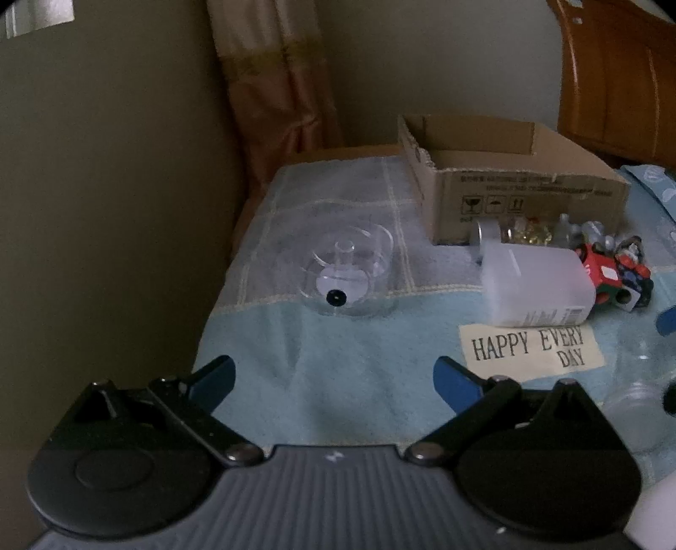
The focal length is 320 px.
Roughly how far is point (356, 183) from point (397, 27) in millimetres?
665

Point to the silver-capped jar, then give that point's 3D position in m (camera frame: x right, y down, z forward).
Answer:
(502, 232), at (0.141, -0.045, 0.236)

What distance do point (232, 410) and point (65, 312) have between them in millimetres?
252

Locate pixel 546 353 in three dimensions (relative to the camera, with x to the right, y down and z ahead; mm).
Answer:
(152, 49, 186)

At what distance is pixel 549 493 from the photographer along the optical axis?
0.127ft

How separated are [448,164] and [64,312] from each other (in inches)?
20.86

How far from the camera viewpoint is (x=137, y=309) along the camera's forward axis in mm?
381

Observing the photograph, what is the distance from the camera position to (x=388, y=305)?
9.45 inches

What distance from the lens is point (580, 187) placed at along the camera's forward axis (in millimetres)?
228

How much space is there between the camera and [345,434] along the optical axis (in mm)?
169

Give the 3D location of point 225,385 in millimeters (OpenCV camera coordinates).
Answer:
(-46, 42, 122)

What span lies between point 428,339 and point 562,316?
0.10m

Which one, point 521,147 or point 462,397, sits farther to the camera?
point 521,147

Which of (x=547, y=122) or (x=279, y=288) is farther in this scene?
(x=547, y=122)

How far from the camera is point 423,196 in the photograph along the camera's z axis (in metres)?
0.29

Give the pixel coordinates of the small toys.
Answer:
(612, 270)

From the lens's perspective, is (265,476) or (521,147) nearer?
(265,476)

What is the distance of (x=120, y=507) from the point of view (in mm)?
35

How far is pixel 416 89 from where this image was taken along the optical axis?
2.552 feet

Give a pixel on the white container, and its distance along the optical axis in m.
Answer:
(537, 288), 0.184 m
